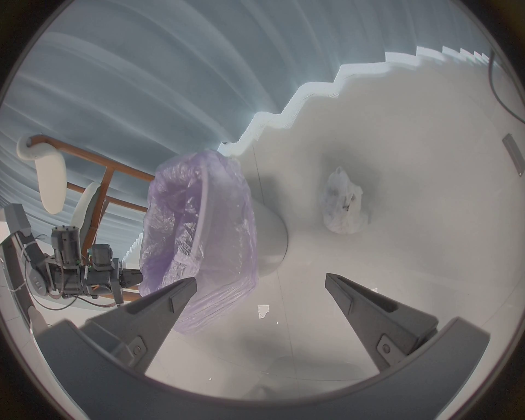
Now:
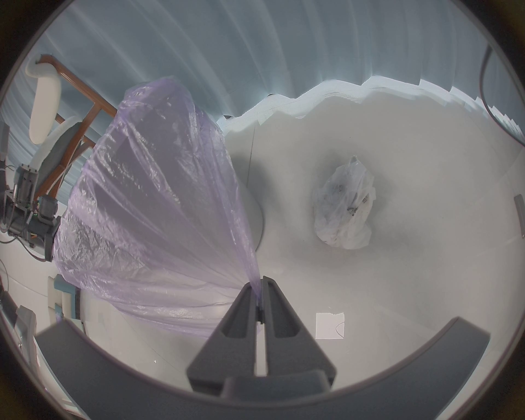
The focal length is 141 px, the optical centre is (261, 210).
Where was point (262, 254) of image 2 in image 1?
[292, 252]
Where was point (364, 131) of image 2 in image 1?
[347, 128]
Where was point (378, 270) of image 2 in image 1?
[381, 243]
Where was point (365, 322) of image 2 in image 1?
[380, 283]
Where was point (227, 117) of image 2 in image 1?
[225, 143]
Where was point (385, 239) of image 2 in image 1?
[381, 217]
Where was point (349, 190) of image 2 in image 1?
[340, 194]
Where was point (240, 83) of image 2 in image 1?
[229, 113]
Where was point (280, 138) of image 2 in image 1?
[278, 153]
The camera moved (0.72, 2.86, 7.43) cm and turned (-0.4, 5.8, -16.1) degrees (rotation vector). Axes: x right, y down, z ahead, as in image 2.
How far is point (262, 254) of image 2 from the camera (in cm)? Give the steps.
In image 1: (292, 252)
Lens distortion: small
Corrected for the turn = (292, 252) rotated by (0.4, -5.8, 16.1) degrees = (265, 255)
Disparity in x = 265 − 262 = 3 px, too small to triangulate
Depth ≈ 23.8 cm
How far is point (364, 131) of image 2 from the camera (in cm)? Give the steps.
In image 1: (347, 128)
Lens distortion: too large to triangulate
Depth ≈ 25.4 cm
